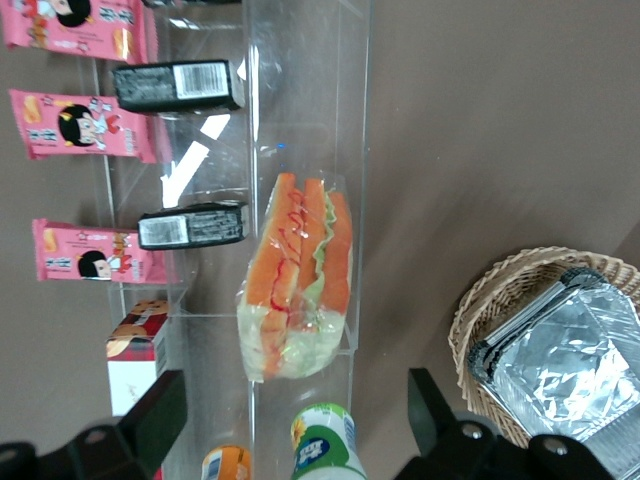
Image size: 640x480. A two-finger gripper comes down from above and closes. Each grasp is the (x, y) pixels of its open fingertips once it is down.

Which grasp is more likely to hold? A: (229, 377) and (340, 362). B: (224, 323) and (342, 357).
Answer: B

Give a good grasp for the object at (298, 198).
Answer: [[220, 306], [353, 337]]

